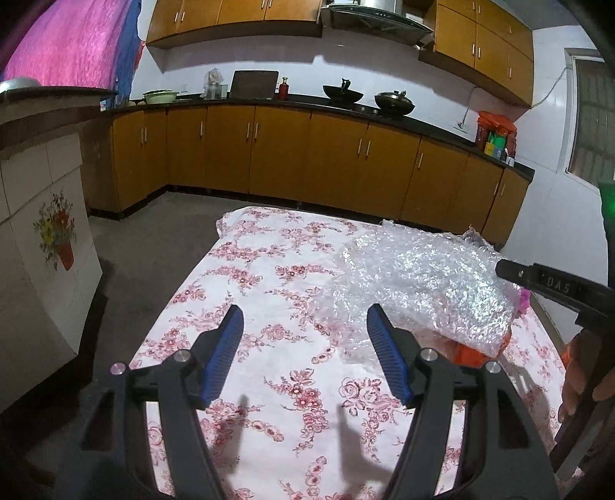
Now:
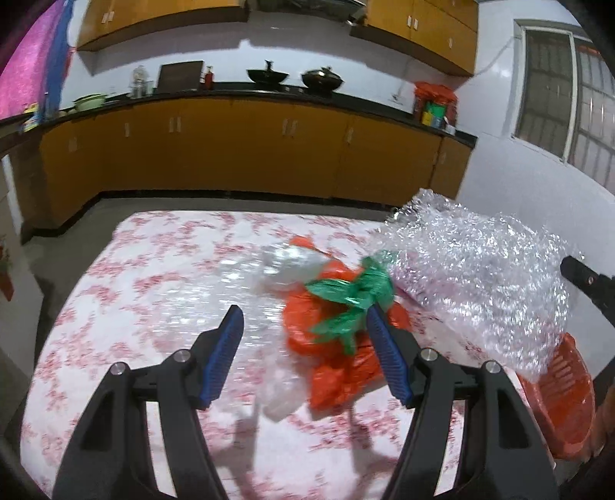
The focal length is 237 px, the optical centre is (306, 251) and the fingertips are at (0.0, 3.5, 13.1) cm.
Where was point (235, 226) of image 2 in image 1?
[357, 232]
